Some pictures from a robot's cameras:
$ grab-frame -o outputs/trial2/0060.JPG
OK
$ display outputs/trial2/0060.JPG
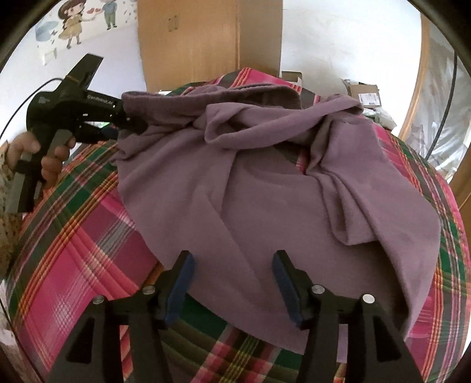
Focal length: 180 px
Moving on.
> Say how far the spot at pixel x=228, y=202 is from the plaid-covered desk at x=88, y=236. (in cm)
about 15.5 cm
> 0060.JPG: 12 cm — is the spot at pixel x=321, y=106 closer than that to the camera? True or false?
false
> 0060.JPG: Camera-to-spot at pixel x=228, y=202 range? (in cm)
about 15.6 cm
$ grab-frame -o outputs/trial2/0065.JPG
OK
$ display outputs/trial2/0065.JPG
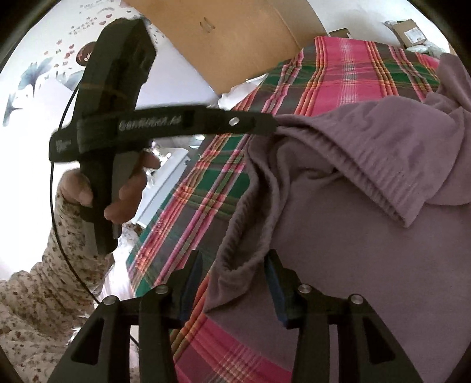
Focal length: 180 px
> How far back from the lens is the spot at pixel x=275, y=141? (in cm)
about 16.4 cm
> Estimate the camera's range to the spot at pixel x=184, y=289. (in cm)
about 8.0 cm
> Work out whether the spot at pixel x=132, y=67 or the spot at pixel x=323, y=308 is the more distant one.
the spot at pixel x=132, y=67
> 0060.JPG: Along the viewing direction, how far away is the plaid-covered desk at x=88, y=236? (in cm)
about 14.7 cm
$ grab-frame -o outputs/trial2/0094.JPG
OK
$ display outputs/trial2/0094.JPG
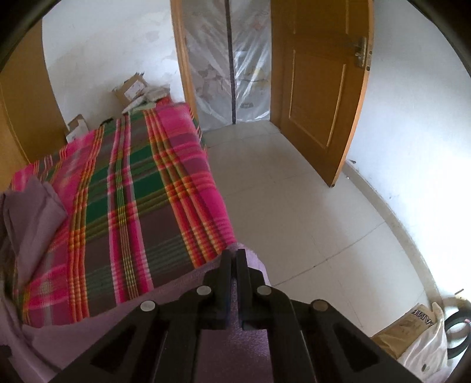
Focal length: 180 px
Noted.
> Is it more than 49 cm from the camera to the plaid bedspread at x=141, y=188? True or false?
false
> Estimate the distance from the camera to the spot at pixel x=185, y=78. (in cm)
about 98.6 cm
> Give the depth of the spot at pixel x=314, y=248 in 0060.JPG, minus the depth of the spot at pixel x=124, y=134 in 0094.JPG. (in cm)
-18.2 cm
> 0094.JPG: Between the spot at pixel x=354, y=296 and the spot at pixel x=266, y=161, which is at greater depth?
the spot at pixel x=266, y=161
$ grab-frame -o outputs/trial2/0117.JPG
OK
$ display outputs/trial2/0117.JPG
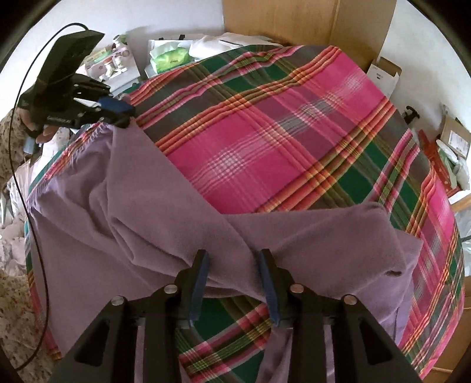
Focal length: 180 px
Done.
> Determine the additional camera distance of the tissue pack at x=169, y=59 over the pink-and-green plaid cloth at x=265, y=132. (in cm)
about 25.4 cm
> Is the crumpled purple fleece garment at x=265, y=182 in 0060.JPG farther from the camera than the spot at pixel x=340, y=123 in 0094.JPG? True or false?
false
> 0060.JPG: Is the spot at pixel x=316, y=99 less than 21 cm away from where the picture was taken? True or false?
false
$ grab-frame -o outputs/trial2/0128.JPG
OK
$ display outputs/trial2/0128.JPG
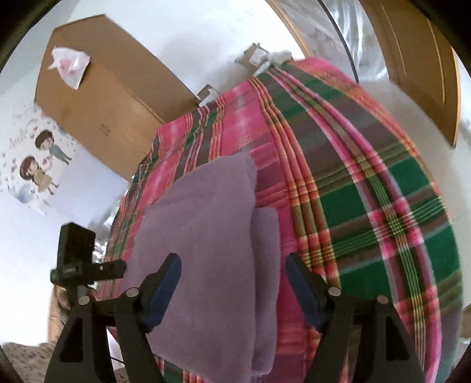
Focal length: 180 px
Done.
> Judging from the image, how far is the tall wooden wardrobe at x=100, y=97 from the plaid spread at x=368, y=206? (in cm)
about 137.9 cm
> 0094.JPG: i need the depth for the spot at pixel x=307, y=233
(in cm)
about 93.6 cm
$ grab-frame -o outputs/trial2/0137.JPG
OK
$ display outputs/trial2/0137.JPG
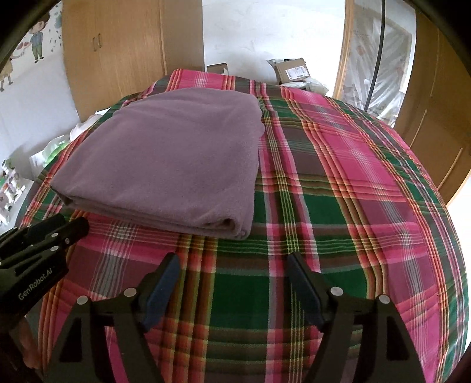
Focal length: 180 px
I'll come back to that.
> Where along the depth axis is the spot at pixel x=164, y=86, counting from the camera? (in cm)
about 36.3 cm
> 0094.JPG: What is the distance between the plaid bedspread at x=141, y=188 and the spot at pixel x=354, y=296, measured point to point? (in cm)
about 98.6 cm
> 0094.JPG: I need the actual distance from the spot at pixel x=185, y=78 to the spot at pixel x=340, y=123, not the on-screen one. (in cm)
about 103.1 cm
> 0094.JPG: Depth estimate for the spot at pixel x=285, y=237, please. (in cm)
about 93.5 cm
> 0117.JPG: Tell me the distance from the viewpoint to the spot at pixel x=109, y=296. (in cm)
about 13.2 cm
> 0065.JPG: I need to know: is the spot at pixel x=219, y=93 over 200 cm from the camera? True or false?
false
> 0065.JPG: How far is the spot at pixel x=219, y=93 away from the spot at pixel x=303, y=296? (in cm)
about 149.5 cm
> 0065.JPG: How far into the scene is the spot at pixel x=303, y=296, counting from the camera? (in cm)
about 7.0 cm
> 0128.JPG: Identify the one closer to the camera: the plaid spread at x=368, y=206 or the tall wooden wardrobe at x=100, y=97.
the plaid spread
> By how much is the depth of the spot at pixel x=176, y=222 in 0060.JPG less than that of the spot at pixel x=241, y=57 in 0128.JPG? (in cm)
87.6 cm
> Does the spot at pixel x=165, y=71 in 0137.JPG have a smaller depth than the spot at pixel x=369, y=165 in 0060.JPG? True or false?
false
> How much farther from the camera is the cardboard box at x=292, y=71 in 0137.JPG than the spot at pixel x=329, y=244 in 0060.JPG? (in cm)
71.4 cm
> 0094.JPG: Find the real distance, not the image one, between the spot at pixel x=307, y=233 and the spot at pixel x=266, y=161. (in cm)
about 64.3 cm
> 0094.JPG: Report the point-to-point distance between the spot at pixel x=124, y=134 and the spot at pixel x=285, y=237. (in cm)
about 86.1 cm
